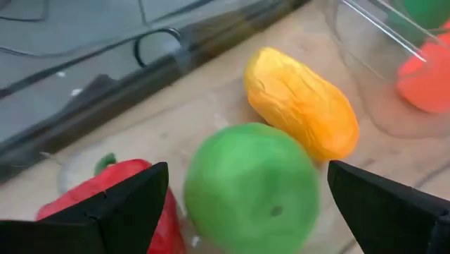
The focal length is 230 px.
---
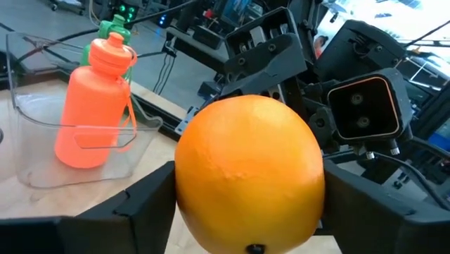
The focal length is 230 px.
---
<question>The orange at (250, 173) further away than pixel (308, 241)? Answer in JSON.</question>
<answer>{"value": false}</answer>
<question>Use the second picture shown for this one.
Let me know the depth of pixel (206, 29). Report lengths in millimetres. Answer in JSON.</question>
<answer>{"value_mm": 913}</answer>
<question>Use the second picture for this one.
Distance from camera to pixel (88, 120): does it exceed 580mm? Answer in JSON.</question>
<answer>{"value": false}</answer>
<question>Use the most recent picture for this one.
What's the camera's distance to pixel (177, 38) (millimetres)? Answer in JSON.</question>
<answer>{"value_mm": 895}</answer>
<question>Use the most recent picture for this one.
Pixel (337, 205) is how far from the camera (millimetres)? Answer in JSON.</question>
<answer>{"value_mm": 88}</answer>
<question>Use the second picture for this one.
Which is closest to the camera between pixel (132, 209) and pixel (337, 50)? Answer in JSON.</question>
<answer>{"value": "pixel (132, 209)"}</answer>
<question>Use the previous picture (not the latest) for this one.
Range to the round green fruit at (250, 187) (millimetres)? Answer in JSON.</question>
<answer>{"value_mm": 110}</answer>
